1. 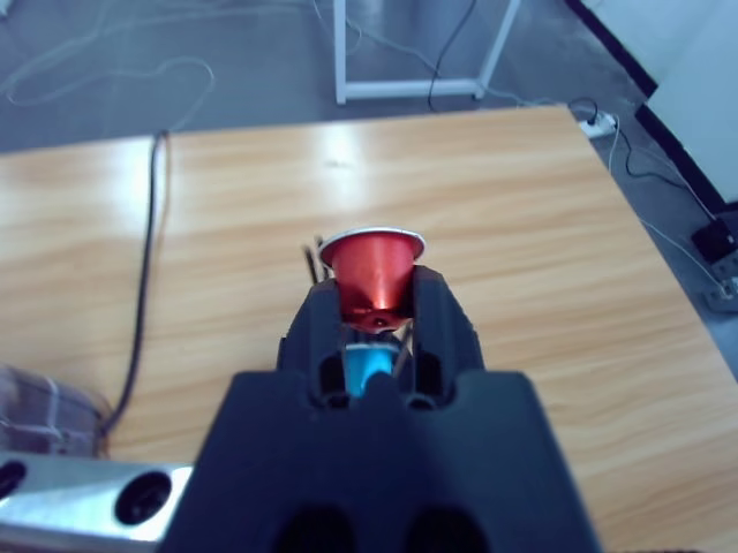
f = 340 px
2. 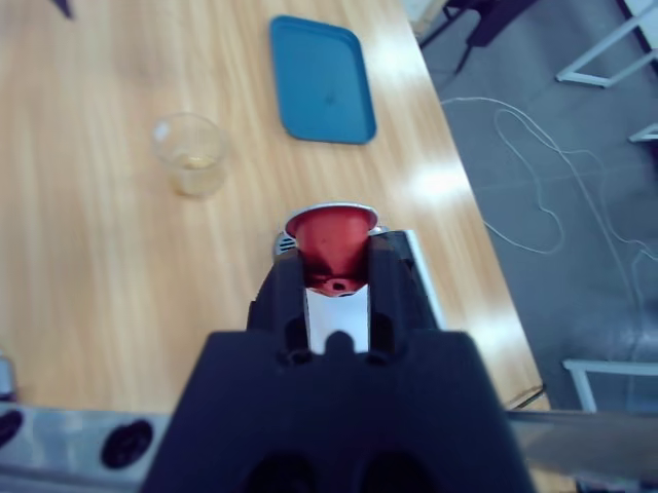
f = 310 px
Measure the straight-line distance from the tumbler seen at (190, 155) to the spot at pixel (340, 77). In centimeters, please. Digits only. 30.4
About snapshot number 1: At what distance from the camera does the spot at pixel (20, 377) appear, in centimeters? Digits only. 21.4
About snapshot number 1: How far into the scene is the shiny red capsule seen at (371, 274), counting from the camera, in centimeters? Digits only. 10.3
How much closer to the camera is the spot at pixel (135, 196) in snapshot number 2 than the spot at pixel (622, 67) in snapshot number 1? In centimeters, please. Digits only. 162.4
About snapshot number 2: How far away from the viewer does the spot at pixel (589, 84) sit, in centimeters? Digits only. 251.1
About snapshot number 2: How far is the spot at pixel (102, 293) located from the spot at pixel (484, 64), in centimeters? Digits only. 252.0
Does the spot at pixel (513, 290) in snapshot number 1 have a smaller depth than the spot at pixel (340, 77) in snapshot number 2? yes
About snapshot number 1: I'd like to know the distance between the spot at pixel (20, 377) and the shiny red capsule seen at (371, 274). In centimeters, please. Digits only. 26.2
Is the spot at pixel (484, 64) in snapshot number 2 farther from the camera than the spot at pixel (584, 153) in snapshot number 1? yes
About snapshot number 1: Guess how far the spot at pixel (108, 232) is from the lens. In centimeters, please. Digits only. 37.6
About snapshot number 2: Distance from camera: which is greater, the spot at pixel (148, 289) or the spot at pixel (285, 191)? spot at pixel (285, 191)
